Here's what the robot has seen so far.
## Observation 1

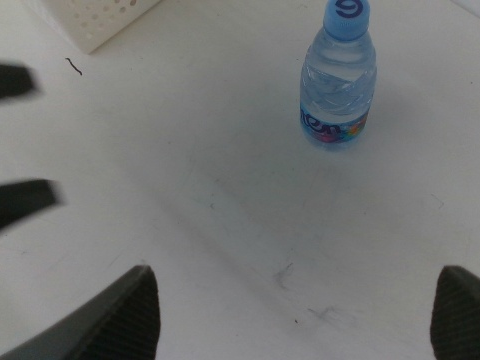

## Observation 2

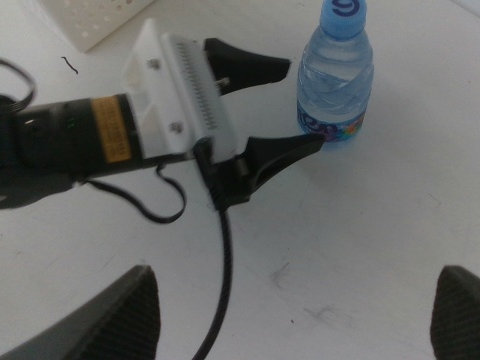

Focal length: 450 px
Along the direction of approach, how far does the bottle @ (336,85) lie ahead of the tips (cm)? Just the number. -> 25.0
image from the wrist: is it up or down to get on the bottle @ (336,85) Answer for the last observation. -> up
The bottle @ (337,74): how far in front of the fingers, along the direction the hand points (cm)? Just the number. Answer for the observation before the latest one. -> 24.4
